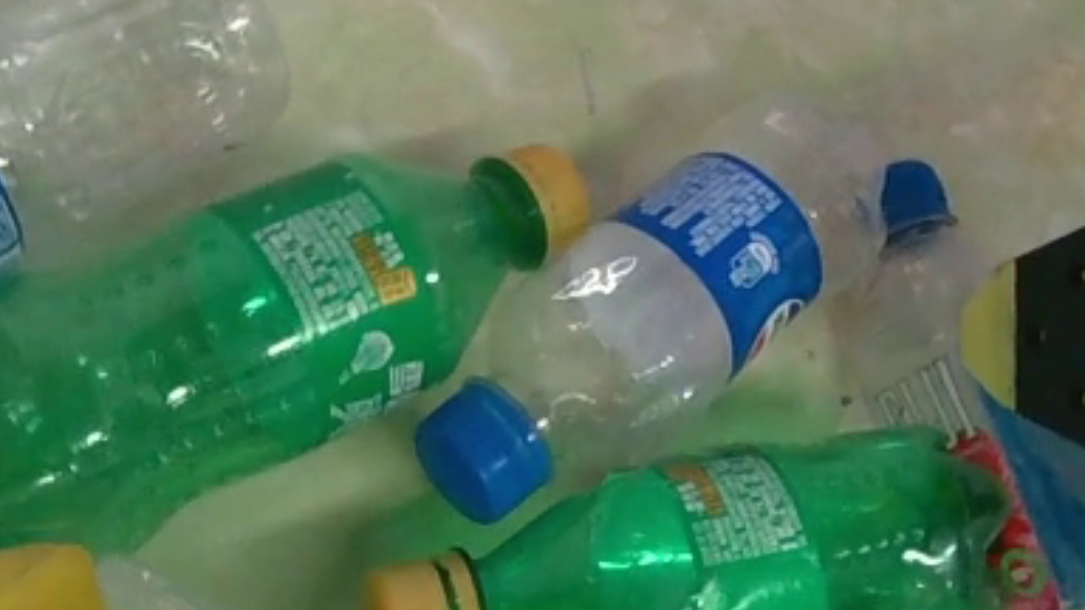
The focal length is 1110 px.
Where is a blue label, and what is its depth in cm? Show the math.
Location: (719, 213)
Edges: (676, 170), (788, 320)
Apparent size = √((788 - 676)² + (320 - 170)²) = 187 px
Physical size ≈ 5.0 cm
Depth = focal length × physical size / apparent size = 1110 × 5.0 / 187 = 29.7 cm
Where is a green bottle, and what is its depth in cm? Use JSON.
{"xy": [733, 574], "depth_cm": 24.1}
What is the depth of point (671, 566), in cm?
23.8
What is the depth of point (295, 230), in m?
0.236
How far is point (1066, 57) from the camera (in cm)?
50.2
